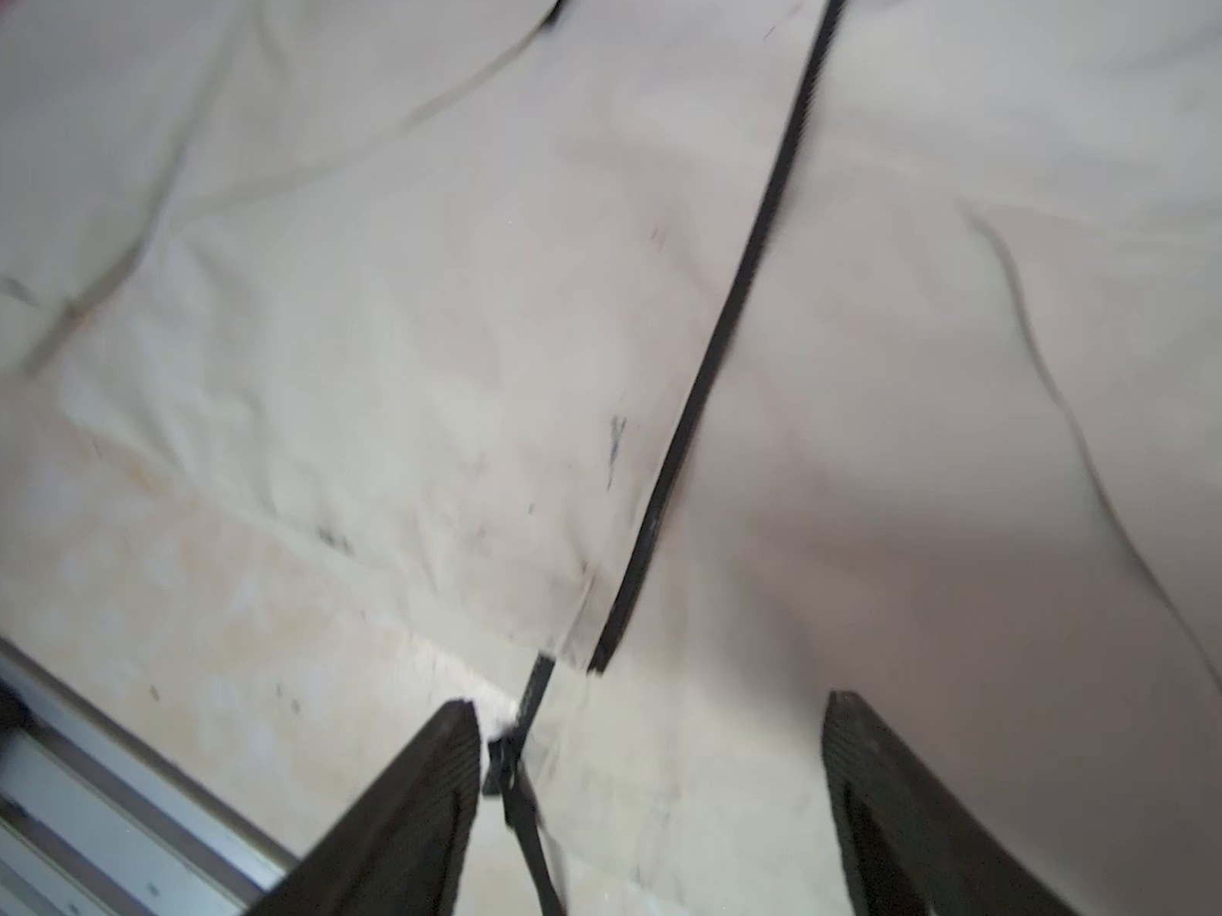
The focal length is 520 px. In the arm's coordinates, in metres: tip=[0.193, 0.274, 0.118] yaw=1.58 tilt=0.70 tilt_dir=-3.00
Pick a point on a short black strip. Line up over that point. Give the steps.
Short black strip: at (520, 808)
Where the gripper would land: (674, 661)
Gap right in the picture: about -0.057 m
Gap up in the picture: about -0.049 m
Picture right, in the arm's axes = (cos(yaw), sin(yaw)) = (cos(1.58), sin(1.58)) = (-0.009, 1.000)
Picture up, in the arm's axes = (-sin(yaw), cos(yaw)) = (-1.000, -0.009)
Move = gap right * picture right + gap up * picture up = -0.057 * (-0.009, 1.000) + (-0.049) * (-1.000, -0.009) = (0.050, -0.057) m
Goal = tip + move = (0.193, 0.274) + (0.050, -0.057) = (0.243, 0.217) m
Distance to move = sqrt(0.050^2 + (-0.057)^2) = 0.076 m
Lined up already (within 0.02 m)? 0.076 >= 0.02, so no
